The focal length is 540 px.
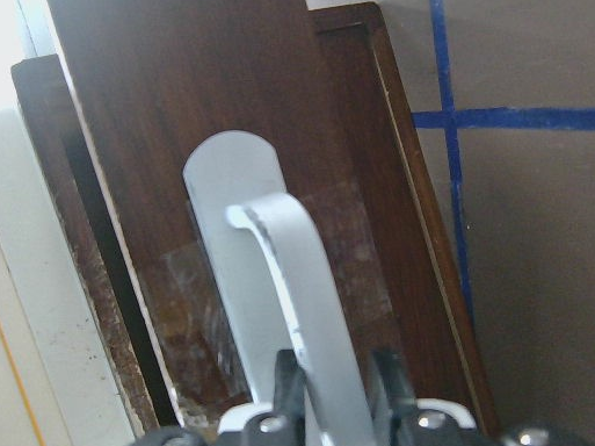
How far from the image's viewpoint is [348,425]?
136 millimetres

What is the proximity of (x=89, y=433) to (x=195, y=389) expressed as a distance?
119mm

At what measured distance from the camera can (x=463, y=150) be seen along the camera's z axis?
296 mm

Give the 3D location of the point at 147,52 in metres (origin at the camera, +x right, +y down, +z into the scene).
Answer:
(-0.045, -0.051, 0.164)

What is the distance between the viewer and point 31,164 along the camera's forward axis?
254mm

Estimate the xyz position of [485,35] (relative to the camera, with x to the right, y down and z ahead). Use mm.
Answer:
(89, -89, 259)

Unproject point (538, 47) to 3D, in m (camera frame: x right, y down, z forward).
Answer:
(0.104, -0.076, 0.236)

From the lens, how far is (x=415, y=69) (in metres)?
0.309

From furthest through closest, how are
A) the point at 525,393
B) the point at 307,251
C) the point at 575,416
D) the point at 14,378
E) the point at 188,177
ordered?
1. the point at 525,393
2. the point at 575,416
3. the point at 14,378
4. the point at 188,177
5. the point at 307,251

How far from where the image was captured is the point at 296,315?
0.441 ft

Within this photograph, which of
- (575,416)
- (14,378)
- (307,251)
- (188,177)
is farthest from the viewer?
(575,416)

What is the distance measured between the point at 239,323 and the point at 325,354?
0.036 meters

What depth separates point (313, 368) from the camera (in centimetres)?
13.5

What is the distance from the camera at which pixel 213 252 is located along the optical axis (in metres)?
0.161

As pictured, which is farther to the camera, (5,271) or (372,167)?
(372,167)

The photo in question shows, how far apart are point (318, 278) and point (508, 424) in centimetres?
26.5

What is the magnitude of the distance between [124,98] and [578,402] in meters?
0.266

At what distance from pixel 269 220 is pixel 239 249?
2.5 cm

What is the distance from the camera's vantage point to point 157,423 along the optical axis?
0.260m

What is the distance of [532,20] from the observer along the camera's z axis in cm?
23.4

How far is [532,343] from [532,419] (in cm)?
5.5

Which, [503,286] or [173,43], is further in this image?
[503,286]

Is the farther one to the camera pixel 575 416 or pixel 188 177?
pixel 575 416
